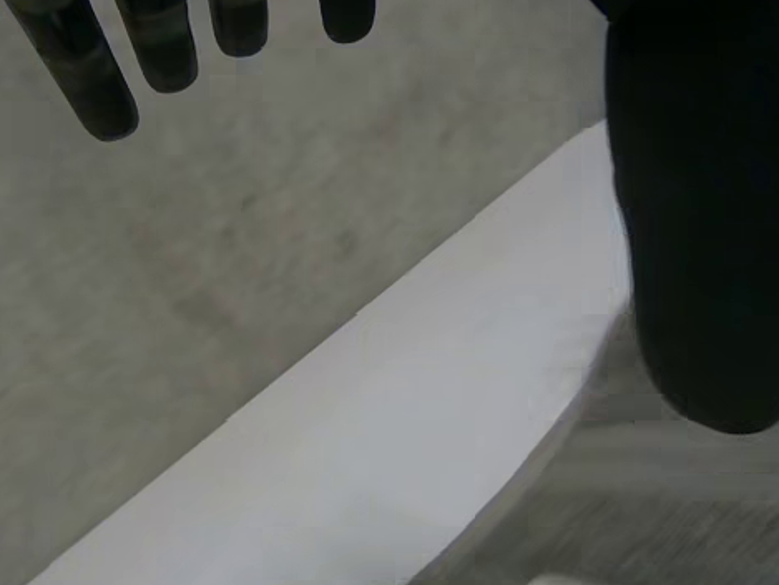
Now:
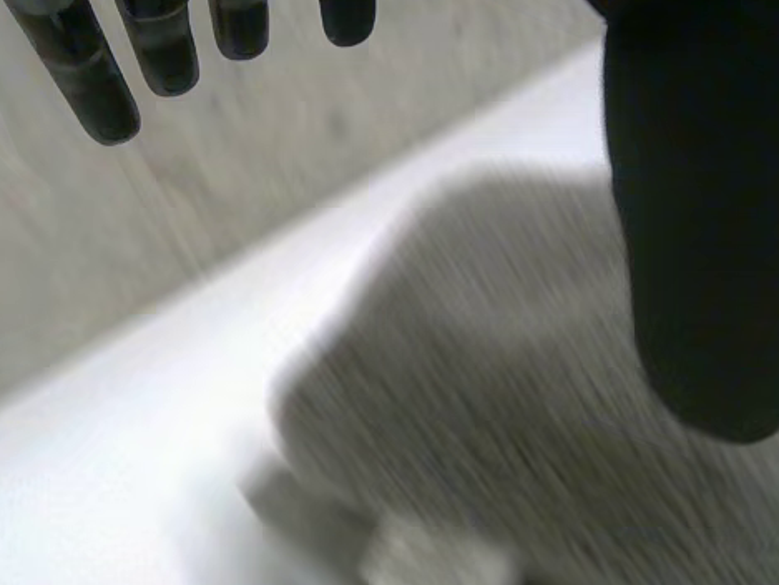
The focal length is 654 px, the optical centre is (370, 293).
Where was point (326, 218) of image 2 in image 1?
[350, 334]
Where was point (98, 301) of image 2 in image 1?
[132, 448]
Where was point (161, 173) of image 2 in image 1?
[184, 311]
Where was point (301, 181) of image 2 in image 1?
[319, 301]
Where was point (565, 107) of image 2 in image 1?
[562, 199]
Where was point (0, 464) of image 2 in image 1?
out of view
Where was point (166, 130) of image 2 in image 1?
[186, 268]
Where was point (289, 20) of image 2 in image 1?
[292, 151]
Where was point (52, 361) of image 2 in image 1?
[88, 518]
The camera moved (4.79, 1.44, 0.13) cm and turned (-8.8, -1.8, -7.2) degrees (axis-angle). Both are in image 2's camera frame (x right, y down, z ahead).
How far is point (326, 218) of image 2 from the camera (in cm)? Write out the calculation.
Match in image 1: (350, 334)
Lens distortion: small
Corrected for the turn = (350, 334) rotated by (8.8, 1.8, 7.2) degrees = (372, 232)
Disparity in x = 372 - 326 = 46 px
Pixels from centre = 372 - 370 = 2 px
Depth = (focal length · move right - pixels from centre · move ahead) / disparity = (654 · 4.79 - 2 · 0.13) / 46 = (3132.66 - 0.26) / 46 = 3132.4 / 46 = 68.1 cm
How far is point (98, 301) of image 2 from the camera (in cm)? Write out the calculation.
Match in image 1: (132, 448)
Lens distortion: small
Corrected for the turn = (132, 448) rotated by (8.8, 1.8, 7.2) degrees = (149, 315)
Disparity in x = 149 - 98 = 51 px
Pixels from centre = 149 - 370 = -221 px
Depth = (focal length · move right - pixels from centre · move ahead) / disparity = (654 · 4.79 - (-221) · 0.13) / 51 = (3132.66 - (-28.73)) / 51 = 3161.39 / 51 = 62.0 cm
